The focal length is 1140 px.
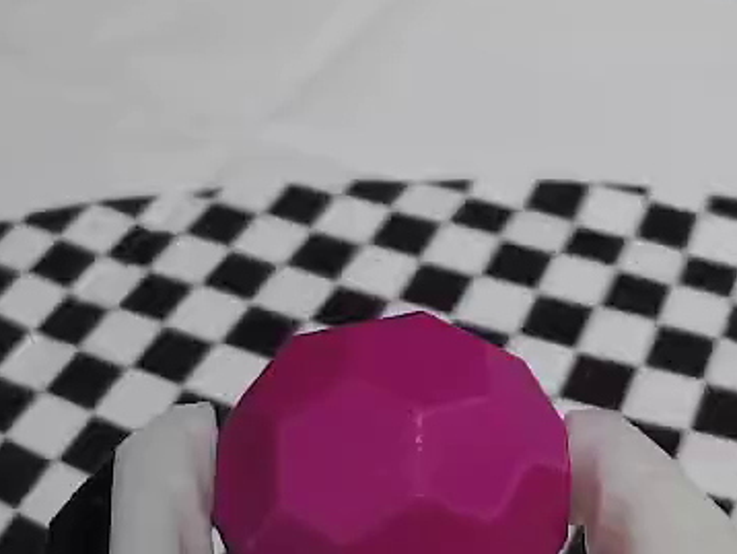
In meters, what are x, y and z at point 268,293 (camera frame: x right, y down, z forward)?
(-0.032, 0.005, 0.358)

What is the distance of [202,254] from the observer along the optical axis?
0.372 metres

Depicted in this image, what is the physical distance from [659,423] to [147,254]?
17.6cm

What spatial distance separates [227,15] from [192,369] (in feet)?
0.732

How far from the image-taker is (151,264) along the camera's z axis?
1.212 ft

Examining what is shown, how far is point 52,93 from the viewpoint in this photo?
0.457 meters

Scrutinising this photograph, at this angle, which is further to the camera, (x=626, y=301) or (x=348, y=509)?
(x=626, y=301)

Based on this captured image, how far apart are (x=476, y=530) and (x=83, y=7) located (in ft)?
1.528

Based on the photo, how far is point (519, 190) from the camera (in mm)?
394

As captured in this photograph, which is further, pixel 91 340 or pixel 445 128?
pixel 445 128

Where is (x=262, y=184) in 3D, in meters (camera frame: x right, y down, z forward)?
(-0.038, -0.033, 0.402)

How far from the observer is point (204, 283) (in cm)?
36.2

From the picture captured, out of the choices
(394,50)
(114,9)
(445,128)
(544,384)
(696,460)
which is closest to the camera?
(696,460)

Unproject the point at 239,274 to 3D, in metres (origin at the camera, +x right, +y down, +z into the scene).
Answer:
(-0.042, -0.001, 0.364)

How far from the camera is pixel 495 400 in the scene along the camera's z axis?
0.110 meters

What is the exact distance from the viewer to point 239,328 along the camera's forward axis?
1.133 ft

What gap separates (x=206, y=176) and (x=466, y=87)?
112mm

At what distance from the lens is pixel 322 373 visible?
11.4cm

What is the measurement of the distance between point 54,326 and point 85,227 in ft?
0.164

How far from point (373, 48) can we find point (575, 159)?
0.369ft

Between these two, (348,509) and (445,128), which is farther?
(445,128)

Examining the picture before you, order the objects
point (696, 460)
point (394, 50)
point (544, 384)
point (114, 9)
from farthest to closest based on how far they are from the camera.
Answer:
point (114, 9)
point (394, 50)
point (544, 384)
point (696, 460)

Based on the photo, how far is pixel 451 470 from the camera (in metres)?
0.104
